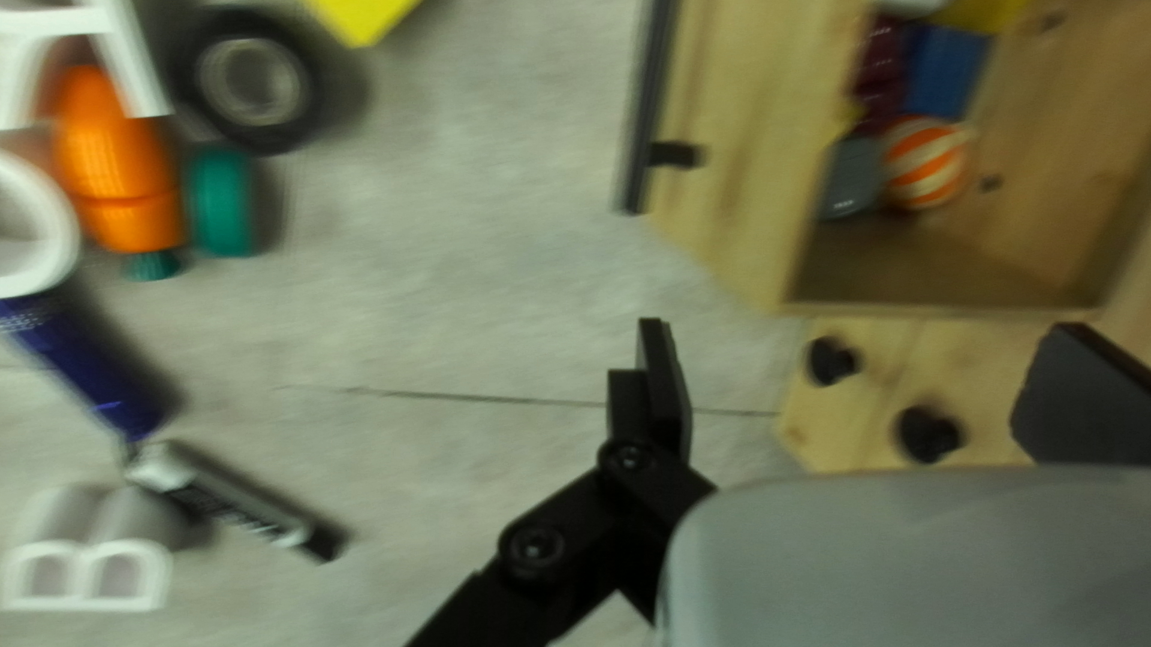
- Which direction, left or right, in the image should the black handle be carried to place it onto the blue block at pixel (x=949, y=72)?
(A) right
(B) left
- (A)
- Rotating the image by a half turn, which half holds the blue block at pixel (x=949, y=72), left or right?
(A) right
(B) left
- (B)
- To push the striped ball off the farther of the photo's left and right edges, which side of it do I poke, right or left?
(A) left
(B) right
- (B)
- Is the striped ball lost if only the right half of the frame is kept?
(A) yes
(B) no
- (B)
